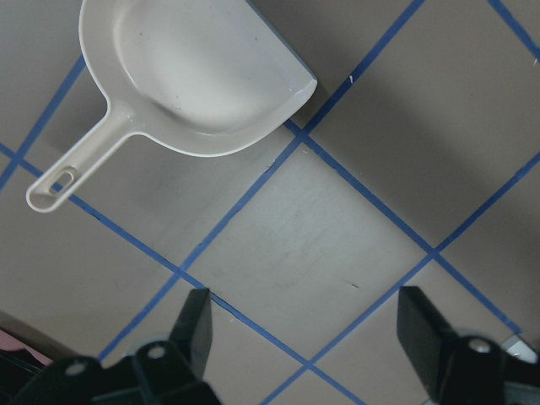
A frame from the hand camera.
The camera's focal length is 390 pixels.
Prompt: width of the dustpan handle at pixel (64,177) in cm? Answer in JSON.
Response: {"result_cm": 2.9}

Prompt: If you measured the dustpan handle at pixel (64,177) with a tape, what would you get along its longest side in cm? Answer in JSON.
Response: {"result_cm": 12.9}

